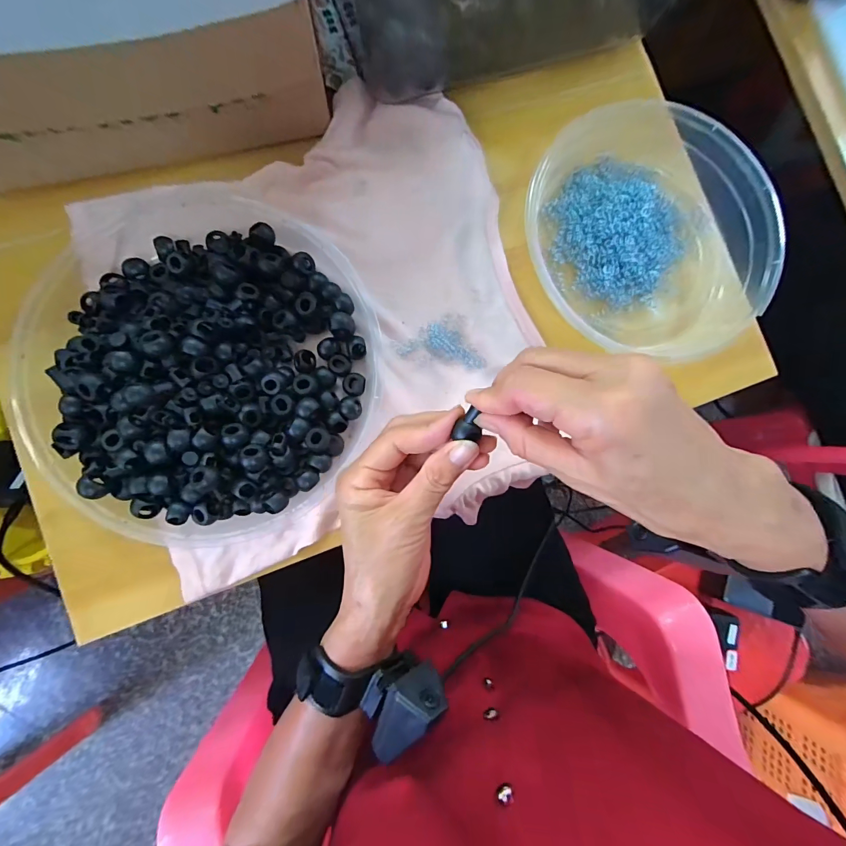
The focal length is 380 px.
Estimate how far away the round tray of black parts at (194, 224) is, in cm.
26.9
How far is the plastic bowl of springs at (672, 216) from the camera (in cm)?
30.8
